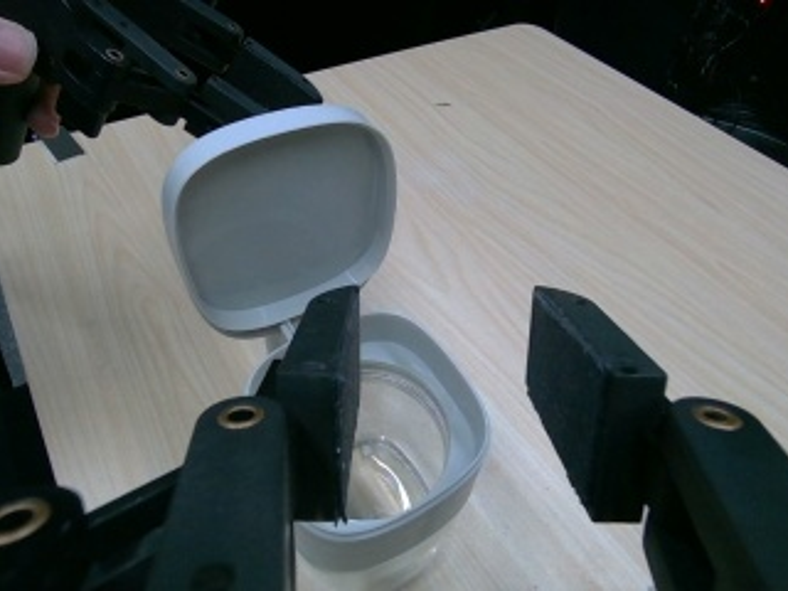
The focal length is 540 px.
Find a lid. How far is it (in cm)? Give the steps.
Position in the image: (279, 190)
Opposite edges: (176, 253), (392, 172)
Size in pixels = sqrt((392 - 176)**2 + (253 - 172)**2) = 231 px
Physical size ~ 7.2 cm
Distance from the camera = focal length * physical size / size in pixels = 540 * 7.2 / 231 = 16.8 cm
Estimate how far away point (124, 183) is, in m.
0.395
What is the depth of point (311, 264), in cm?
19.5
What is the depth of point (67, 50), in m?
0.161
